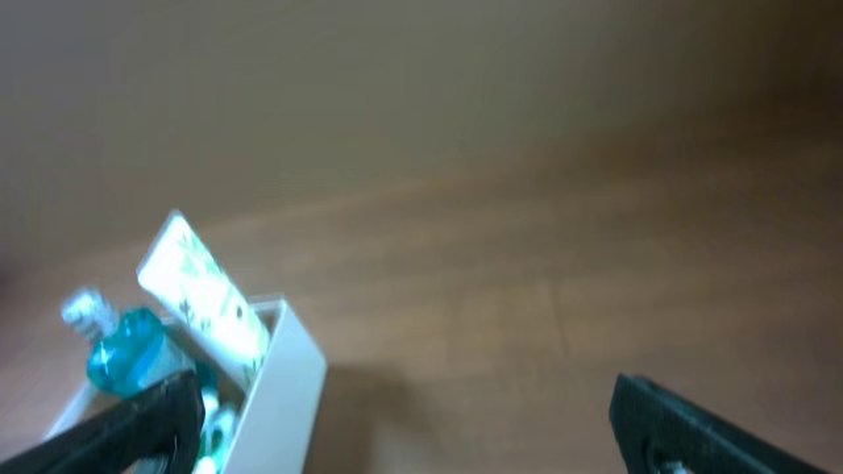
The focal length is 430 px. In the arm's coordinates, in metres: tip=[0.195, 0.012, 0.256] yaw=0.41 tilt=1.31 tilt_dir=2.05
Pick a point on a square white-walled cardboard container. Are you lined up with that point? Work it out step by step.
Square white-walled cardboard container: at (279, 406)
Going straight down, the gripper lands: below the picture
Offset right in the picture ≈ -0.174 m
Offset up in the picture ≈ 0.129 m
Picture right, in the arm's axes = (cos(yaw), sin(yaw)) = (cos(0.41), sin(0.41)) = (0.917, 0.399)
Picture up, in the arm's axes = (-sin(yaw), cos(yaw)) = (-0.399, 0.917)
Move = offset right × picture right + offset up × picture up = -0.174 × (0.917, 0.399) + 0.129 × (-0.399, 0.917) = (-0.211, 0.049) m
Target = tip + move = (0.195, 0.012) + (-0.211, 0.049) = (-0.016, 0.061) m
Distance to move = √((-0.211)² + 0.049²) = 0.217 m
Lined up (within 0.02 m)? 0.217 ≥ 0.02, so no
